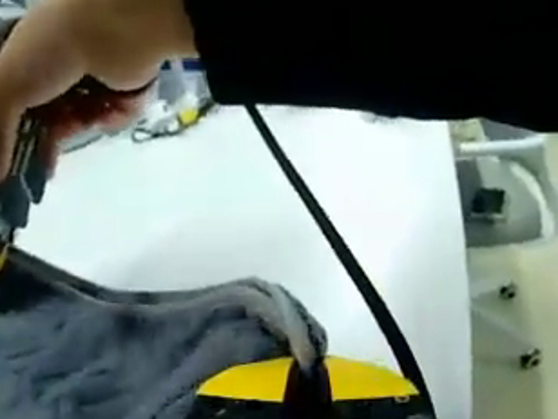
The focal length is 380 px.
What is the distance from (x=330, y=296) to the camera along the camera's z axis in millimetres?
204

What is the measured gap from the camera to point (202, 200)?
39.8 cm

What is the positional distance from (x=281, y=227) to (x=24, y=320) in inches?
7.91

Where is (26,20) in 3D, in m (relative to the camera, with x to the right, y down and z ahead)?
(-0.116, -0.082, 0.131)

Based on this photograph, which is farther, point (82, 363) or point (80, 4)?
point (82, 363)

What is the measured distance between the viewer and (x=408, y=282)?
20.0cm

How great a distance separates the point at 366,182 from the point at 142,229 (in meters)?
0.219

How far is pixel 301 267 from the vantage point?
23.8 centimetres

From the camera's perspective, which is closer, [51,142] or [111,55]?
[111,55]

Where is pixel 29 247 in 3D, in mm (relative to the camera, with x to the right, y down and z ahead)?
(-278, 46, 364)

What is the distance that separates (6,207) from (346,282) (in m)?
0.207

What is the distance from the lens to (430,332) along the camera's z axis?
160 mm

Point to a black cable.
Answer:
(339, 249)

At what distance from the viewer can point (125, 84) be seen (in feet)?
0.523

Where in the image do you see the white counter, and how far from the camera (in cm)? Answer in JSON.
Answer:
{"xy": [203, 207], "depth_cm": 37.9}

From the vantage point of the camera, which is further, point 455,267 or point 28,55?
point 455,267

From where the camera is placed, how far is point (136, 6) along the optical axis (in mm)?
118

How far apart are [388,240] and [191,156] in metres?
0.454

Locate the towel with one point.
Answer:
[60, 389]

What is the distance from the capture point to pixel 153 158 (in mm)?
688
